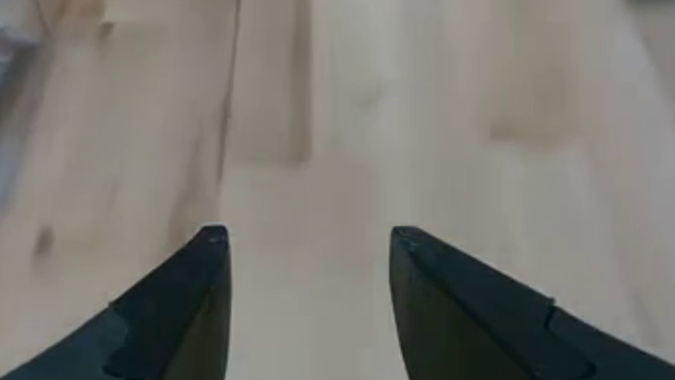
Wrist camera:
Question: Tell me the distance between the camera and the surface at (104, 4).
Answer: It's roughly 14.9 inches from the lens.

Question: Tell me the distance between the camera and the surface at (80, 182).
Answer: It's roughly 12.1 inches from the lens.

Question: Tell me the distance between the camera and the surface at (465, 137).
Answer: It's roughly 12.7 inches from the lens.

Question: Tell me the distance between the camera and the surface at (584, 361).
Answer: It's roughly 2.6 inches from the lens.

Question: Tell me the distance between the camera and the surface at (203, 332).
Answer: It's roughly 3.0 inches from the lens.

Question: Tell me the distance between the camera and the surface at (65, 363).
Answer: It's roughly 2.3 inches from the lens.

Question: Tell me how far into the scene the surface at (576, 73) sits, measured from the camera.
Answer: 13.6 inches from the camera.

